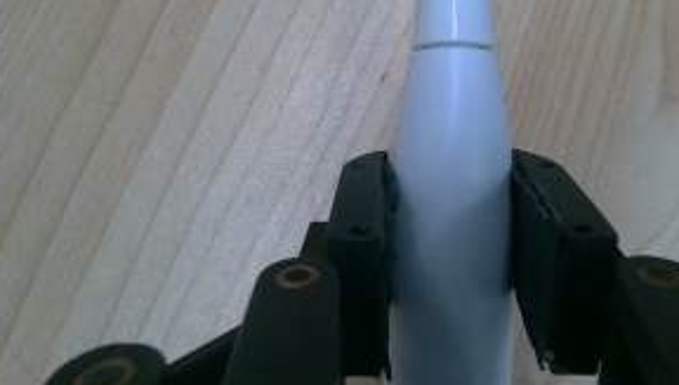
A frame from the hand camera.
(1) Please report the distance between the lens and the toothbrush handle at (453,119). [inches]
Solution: About 3.5 in from the camera.
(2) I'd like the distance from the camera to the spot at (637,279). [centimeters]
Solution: Roughly 6.6 cm from the viewpoint.
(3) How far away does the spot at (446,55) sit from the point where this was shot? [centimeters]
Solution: About 9.1 cm.
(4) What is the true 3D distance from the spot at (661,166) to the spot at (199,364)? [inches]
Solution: About 4.3 in, straight-line.
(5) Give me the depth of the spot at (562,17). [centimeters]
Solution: Looks like 11.7 cm.
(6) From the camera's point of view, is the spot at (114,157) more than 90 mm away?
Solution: yes
